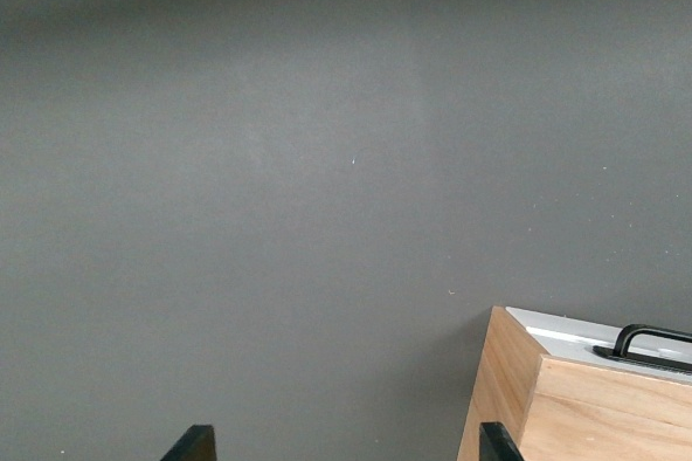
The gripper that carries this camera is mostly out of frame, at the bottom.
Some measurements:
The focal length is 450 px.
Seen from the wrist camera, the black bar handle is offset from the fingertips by 9.6 inches to the right.
